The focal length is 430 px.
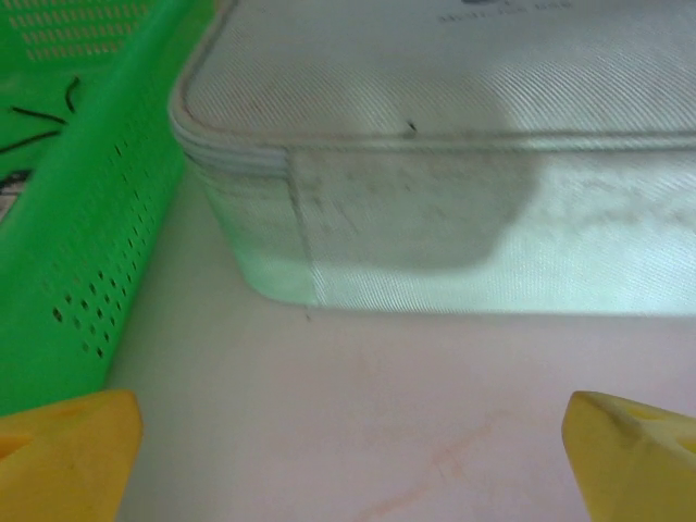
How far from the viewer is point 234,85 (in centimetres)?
15.1

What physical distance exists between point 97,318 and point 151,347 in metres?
0.034

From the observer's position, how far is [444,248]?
151 millimetres

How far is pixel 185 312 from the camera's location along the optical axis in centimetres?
20.2

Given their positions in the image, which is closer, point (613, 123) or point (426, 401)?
point (613, 123)

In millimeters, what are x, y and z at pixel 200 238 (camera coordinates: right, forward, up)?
(-78, 230, 12)

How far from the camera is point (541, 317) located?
0.599 feet

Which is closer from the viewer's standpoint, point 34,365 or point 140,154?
point 34,365

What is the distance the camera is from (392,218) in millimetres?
141

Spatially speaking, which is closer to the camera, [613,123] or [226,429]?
[613,123]

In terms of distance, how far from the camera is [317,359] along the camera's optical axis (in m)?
0.182

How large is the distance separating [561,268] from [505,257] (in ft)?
0.072

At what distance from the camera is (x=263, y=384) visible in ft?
0.581

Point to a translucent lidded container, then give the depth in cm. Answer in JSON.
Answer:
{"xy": [435, 216], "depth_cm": 14.0}

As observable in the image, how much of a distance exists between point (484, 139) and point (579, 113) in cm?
2.9

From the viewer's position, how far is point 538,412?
0.159 metres

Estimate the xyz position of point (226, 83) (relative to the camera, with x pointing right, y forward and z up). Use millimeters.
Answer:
(-43, 153, 64)

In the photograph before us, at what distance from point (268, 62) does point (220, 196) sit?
0.184 ft
